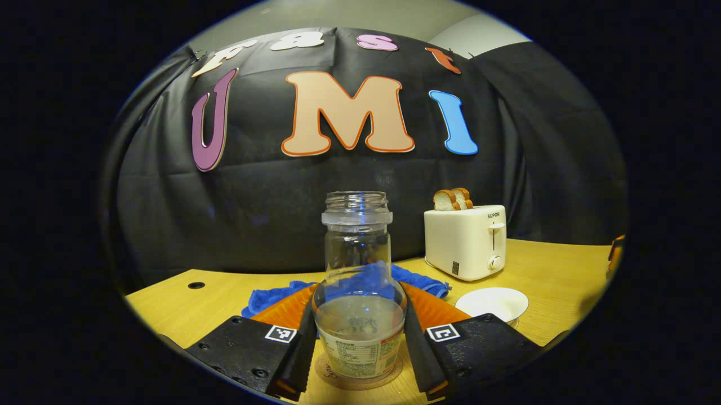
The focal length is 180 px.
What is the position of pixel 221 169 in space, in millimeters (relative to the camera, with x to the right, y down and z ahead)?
(-375, -114, 375)

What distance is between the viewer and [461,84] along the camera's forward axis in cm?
50.2

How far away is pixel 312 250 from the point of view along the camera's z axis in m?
0.44

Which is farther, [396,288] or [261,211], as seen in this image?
[261,211]

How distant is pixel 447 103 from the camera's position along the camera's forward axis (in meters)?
0.49

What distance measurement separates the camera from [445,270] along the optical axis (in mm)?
359

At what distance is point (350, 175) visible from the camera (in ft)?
1.48

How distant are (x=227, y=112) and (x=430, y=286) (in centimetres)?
70.5

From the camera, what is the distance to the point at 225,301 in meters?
0.24

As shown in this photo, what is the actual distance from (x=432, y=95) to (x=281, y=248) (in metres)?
0.74

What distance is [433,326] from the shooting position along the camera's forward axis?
0.215 feet

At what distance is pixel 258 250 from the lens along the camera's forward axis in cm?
41.5

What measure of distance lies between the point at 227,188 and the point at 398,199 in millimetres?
469

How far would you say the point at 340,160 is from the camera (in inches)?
17.43

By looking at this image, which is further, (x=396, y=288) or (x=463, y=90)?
(x=463, y=90)

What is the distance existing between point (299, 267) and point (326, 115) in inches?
18.38

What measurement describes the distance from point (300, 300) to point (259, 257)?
1.322ft

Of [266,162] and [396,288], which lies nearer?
[396,288]

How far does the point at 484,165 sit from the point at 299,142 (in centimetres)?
59.1

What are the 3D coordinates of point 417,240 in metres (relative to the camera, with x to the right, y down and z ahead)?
(0.168, 0.115, 0.498)

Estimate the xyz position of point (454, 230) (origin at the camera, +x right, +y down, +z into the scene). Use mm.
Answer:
(193, 57, 328)
